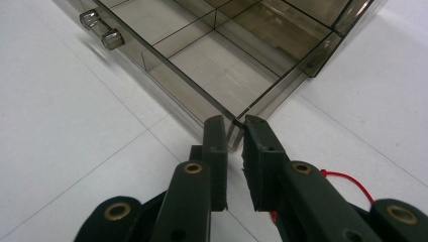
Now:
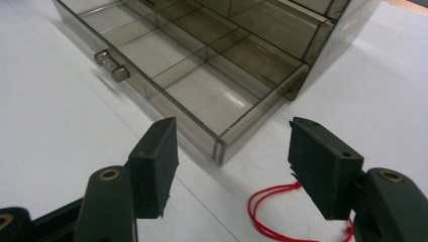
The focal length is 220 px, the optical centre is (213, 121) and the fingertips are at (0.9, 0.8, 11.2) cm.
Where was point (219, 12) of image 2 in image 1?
out of view
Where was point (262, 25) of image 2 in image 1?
out of view
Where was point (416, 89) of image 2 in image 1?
out of view
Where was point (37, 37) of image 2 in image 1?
out of view
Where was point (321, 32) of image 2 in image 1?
out of view
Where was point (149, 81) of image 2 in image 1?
[150, 49]
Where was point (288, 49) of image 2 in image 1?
[315, 15]
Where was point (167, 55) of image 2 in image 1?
[167, 20]
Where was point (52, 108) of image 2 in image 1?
[31, 80]
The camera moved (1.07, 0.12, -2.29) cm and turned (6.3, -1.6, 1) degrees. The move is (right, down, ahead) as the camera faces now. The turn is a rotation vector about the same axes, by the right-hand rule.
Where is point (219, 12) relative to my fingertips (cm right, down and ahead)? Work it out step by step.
In image 1: out of view, so can't triangulate
Depth ≈ 18.6 cm
Right of the camera = (x - centre x) × depth / focal length = (219 - 213) × 18.6 / 220 = 0.5 cm
Down from the camera = (y - centre y) × depth / focal length = (12 - 121) × 18.6 / 220 = -9.2 cm
Offset = (right, down, depth) - fingertips = (0.5, -9.2, 18.6) - (0.9, 0.8, 11.2) = (-0.4, -10.0, 7.4) cm
If I closed now, would that point be between the fingertips? no
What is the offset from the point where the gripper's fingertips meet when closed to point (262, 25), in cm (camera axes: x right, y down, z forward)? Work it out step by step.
In image 1: out of view, so can't triangulate
Depth ≈ 16.4 cm
Right of the camera = (x - centre x) × depth / focal length = (262 - 213) × 16.4 / 220 = 3.7 cm
Down from the camera = (y - centre y) × depth / focal length = (25 - 121) × 16.4 / 220 = -7.2 cm
Offset = (right, down, depth) - fingertips = (3.7, -7.2, 16.4) - (0.9, 0.8, 11.2) = (2.8, -8.0, 5.2) cm
If I closed now, would that point be between the fingertips? no
